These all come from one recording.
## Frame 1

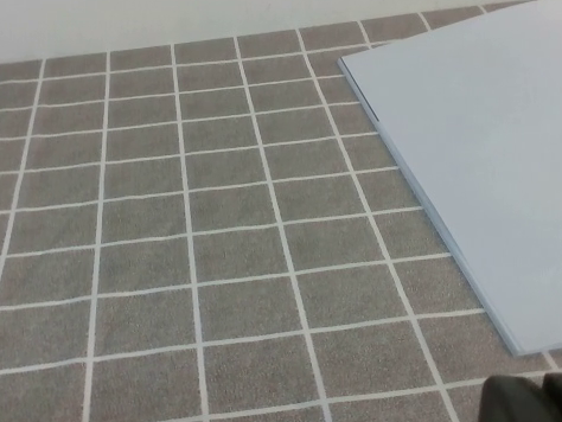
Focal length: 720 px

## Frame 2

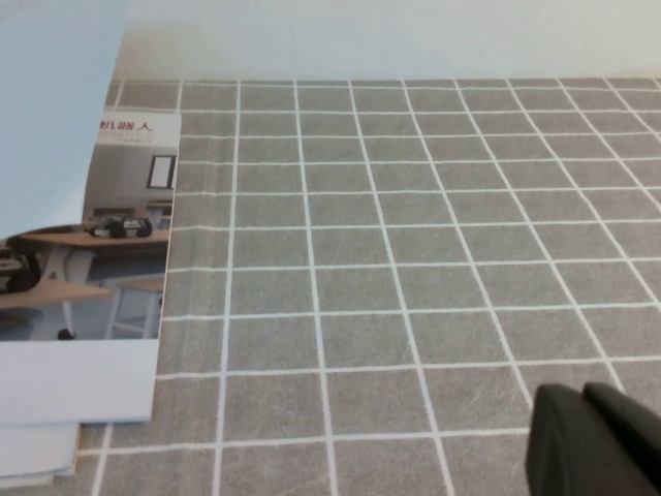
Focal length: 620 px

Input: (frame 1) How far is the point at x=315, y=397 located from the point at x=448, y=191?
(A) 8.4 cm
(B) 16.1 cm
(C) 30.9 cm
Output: (B) 16.1 cm
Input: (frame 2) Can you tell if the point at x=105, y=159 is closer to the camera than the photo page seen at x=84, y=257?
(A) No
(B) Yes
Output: (A) No
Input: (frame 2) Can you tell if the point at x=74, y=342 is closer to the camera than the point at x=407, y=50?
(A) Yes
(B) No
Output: (A) Yes
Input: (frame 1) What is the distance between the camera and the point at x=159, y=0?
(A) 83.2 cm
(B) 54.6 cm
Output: (B) 54.6 cm
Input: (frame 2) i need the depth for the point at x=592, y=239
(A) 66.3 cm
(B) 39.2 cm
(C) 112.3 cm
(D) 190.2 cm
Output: (B) 39.2 cm
